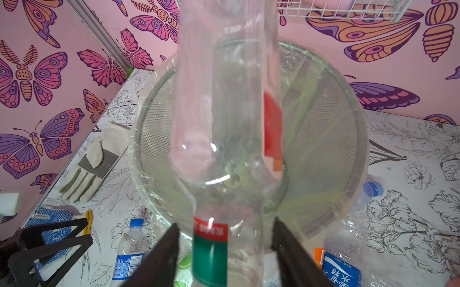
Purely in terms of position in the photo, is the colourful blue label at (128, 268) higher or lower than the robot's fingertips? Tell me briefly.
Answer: In the photo, the colourful blue label at (128, 268) appears lower than the robot's fingertips.
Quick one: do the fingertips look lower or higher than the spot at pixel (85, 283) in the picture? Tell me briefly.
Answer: The fingertips are higher in the picture.
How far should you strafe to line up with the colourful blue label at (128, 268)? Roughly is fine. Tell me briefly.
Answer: That's 39 millimetres to the left.
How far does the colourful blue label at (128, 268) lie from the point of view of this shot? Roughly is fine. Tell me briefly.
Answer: Around 64 millimetres.
